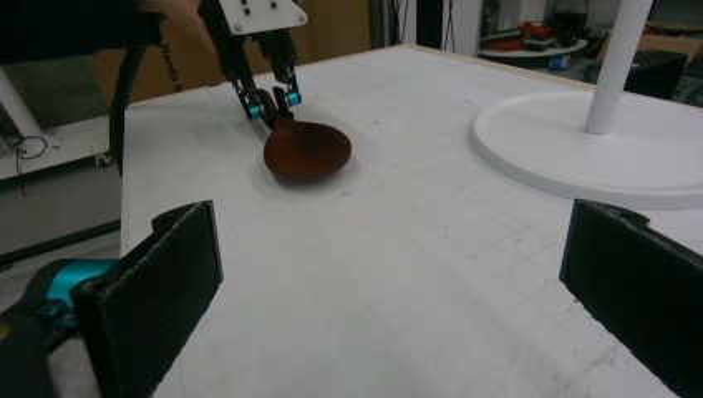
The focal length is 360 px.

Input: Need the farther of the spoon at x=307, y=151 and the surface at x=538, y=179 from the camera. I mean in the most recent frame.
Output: The spoon at x=307, y=151.
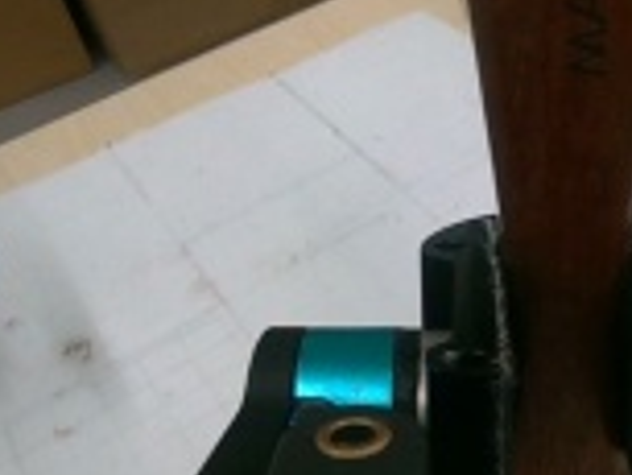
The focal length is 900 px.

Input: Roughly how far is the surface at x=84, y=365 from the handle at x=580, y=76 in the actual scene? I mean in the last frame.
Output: 45.9 cm.
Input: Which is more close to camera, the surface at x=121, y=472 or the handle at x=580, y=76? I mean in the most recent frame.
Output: The handle at x=580, y=76.
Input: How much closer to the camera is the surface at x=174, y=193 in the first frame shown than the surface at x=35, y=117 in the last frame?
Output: 168.7 cm.
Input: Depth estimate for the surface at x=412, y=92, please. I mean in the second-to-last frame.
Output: 48.0 cm.
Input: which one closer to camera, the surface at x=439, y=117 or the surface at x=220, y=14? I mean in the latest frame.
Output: The surface at x=439, y=117.
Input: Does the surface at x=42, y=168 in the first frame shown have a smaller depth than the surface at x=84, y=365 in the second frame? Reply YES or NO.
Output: NO.
